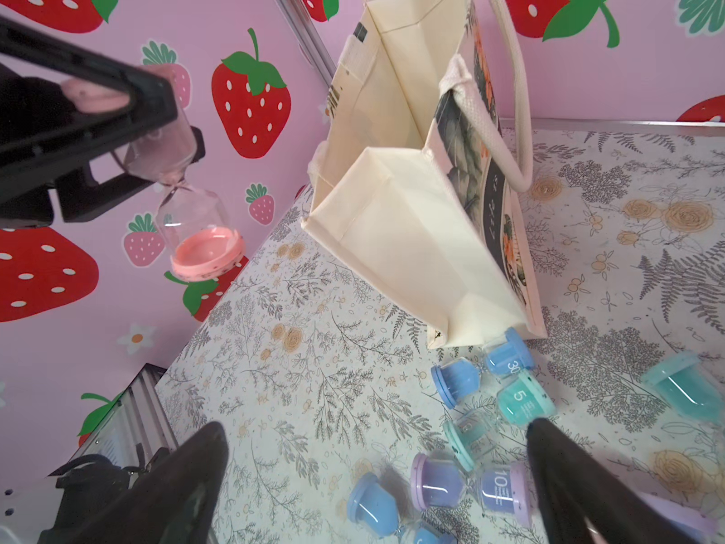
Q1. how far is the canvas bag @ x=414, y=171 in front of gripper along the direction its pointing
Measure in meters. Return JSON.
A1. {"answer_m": 0.134}

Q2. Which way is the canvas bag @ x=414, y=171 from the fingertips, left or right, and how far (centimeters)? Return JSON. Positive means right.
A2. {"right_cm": 2.3}

